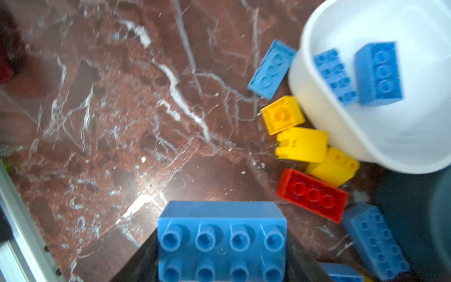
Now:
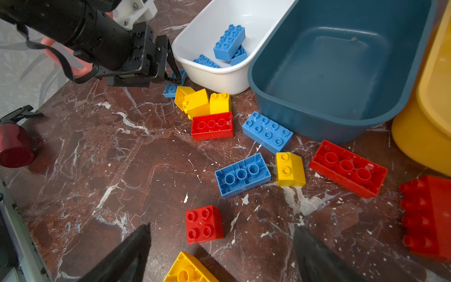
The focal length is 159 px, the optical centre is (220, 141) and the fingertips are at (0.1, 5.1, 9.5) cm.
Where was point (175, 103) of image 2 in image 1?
[262, 111]
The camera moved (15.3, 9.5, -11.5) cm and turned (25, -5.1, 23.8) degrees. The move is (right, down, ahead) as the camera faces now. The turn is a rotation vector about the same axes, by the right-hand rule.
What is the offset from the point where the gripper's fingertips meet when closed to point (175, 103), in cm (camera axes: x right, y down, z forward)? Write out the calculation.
Same point in image 1: (262, 111)
Lens distortion: small
Corrected for the turn = (262, 111) rotated by (-25, 5.1, -23.8) degrees = (275, 162)
Disparity in x = 275 - 175 = 100 px
Pixels from centre = 275 - 220 = 55 px
Depth = (focal length · move right - pixels from centre · move ahead) / disparity = (159 · 15.3 - 55 · (-11.5)) / 100 = (2432.7 - (-632.5)) / 100 = 3065.2 / 100 = 30.7 cm
Right of the camera ≈ -8.5 cm
Down from the camera ≈ -6.9 cm
Offset = (right, down, depth) - fingertips = (-8.5, -6.9, 30.7) - (0.1, 5.1, 9.5) = (-8.6, -12.0, 21.2) cm
Is that point where the fingertips would close? no
